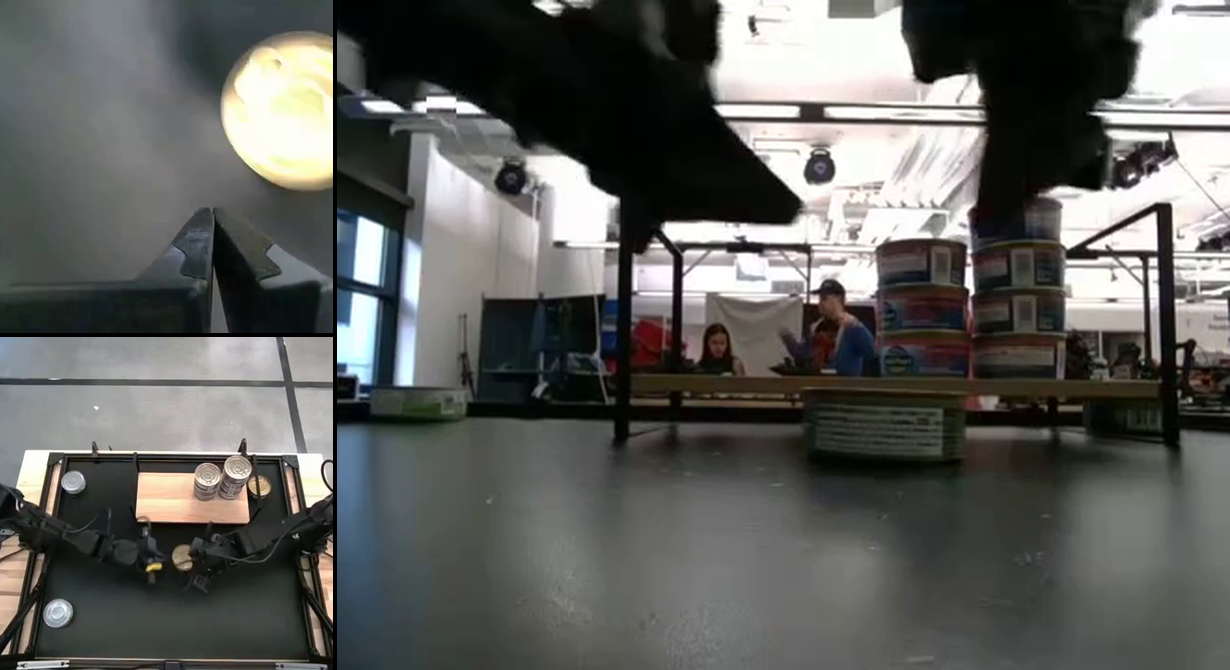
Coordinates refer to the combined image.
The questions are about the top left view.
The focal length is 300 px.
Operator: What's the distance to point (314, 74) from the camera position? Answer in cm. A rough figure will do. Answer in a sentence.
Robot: Measured from the camera, point (314, 74) is 17 centimetres away.
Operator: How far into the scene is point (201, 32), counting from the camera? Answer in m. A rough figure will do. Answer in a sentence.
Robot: Along the camera's viewing axis, point (201, 32) is 0.22 metres out.
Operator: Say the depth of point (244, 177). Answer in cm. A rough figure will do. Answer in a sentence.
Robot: Measured from the camera, point (244, 177) is 21 centimetres away.
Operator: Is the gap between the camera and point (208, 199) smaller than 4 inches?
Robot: No
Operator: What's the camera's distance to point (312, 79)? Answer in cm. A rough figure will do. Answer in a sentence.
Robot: Relative to the camera, point (312, 79) sits at a depth of 17 centimetres.
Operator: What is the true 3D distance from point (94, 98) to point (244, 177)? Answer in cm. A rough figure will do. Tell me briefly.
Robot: Straight-line distance, point (94, 98) to point (244, 177): 13 centimetres.
